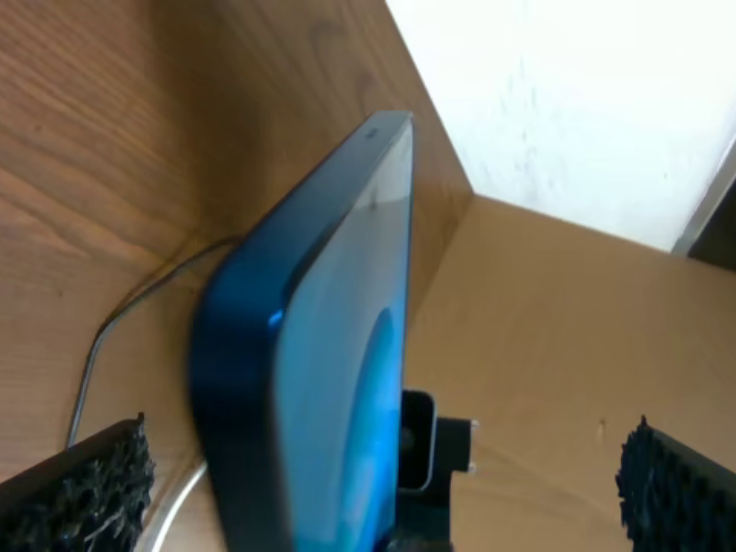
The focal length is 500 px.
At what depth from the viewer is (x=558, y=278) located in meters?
0.83

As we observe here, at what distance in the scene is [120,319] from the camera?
1.312 ft

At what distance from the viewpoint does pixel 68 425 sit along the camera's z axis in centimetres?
39.7

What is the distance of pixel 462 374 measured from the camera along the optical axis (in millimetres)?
849

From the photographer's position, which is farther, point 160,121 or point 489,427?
point 489,427

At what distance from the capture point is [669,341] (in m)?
0.73

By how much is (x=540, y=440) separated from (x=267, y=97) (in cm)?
64.0

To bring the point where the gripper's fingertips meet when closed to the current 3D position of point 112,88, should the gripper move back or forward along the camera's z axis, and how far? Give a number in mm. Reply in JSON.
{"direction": "forward", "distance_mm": 233}

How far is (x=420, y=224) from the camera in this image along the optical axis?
80.0 cm

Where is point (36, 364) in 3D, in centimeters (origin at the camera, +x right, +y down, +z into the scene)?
(-23.0, 6.1, 35.5)

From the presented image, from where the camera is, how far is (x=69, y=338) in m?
0.37

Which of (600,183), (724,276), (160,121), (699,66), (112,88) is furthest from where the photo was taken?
(724,276)

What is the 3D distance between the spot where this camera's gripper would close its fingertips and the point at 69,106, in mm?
316

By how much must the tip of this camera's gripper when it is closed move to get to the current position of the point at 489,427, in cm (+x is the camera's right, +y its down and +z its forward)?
(19.6, 21.4, 71.1)

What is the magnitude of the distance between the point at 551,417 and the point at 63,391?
2.169ft

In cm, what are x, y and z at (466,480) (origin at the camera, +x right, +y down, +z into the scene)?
(16.1, 33.2, 79.8)

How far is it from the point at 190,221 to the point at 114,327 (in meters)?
0.10

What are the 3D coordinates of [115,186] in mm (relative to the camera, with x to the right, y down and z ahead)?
(-175, -62, 355)

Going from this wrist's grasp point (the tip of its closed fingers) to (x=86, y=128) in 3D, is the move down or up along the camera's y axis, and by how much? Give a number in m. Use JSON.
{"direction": "up", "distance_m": 0.128}

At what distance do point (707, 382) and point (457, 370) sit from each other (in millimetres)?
375

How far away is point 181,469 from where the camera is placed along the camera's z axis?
0.53 metres

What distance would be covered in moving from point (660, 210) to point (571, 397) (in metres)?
0.31

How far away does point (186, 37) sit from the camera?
1.169ft

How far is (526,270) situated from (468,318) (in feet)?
0.43

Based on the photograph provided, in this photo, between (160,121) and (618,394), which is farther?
(618,394)

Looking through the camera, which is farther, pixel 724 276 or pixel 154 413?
pixel 724 276

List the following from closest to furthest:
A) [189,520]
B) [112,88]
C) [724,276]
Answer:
[112,88] → [189,520] → [724,276]
